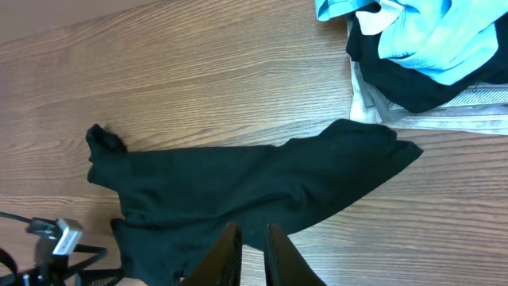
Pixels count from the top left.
Question: How far away along the pointing direction is the black fabric at column 189, row 189 from the gripper fingertips? Answer in a sentence.
Answer: To be level with the black fabric at column 189, row 189, the gripper must still advance 305 millimeters.

Question: Operator question: is the black fabric at column 189, row 189 on the right of the gripper? Write 1 for yes and 0 for no.
Answer: 0

